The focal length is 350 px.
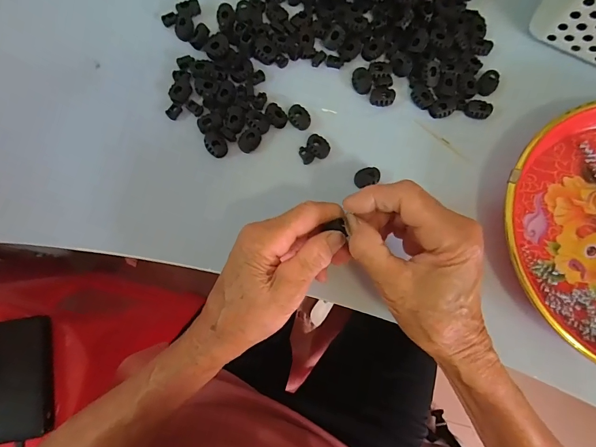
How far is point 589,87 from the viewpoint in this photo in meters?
0.310

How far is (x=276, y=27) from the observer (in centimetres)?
32.3

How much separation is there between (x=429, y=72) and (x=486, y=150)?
0.084 meters

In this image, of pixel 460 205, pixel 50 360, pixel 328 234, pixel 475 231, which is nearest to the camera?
pixel 475 231

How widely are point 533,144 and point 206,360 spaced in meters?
0.298

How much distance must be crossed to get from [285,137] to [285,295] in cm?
14.9

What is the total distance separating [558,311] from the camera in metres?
0.278

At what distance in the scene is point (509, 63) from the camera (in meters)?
0.320

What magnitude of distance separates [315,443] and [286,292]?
0.218 metres

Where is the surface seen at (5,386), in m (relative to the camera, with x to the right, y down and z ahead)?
(-0.405, 0.226, 0.491)

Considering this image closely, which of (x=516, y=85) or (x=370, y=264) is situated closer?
(x=370, y=264)

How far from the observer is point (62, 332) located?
518 millimetres

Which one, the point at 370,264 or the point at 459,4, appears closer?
the point at 370,264

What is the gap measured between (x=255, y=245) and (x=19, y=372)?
49.0 centimetres

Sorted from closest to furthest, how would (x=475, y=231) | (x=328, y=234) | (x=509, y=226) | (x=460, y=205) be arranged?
(x=475, y=231)
(x=328, y=234)
(x=509, y=226)
(x=460, y=205)

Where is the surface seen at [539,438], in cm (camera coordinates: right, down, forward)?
(14.8, 13.2, 21.7)

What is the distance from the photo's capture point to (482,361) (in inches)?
8.46

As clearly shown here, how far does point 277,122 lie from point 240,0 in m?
0.125

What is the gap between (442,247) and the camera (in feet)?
0.687

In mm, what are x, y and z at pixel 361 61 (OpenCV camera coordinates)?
(58, -149, 325)

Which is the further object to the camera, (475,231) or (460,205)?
(460,205)

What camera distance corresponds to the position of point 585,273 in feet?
0.942

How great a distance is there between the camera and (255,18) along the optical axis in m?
0.323
